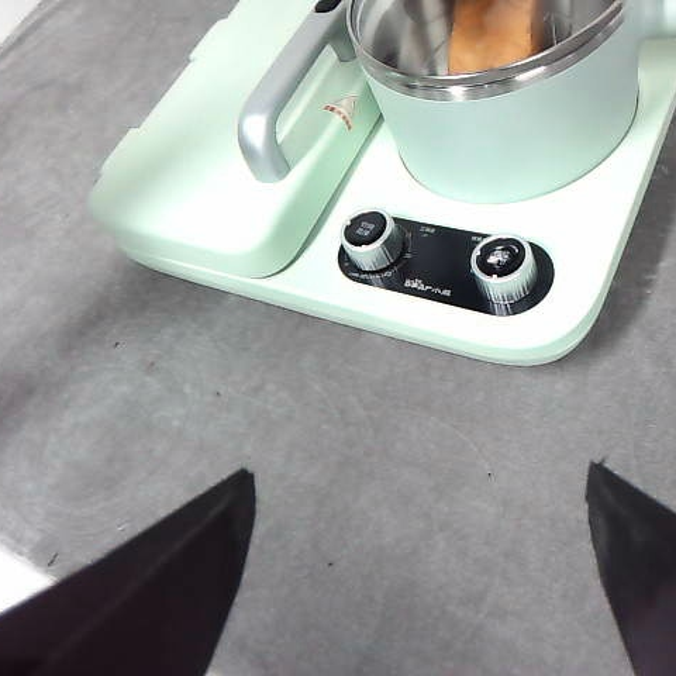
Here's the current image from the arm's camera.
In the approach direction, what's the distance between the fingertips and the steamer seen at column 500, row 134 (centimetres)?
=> 24.3 centimetres.
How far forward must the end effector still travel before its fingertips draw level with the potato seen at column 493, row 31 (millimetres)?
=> 265 millimetres.
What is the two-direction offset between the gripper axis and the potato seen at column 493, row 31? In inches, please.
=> 1.5 inches right and 3.9 inches up.
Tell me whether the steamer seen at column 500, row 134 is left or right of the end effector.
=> Right.
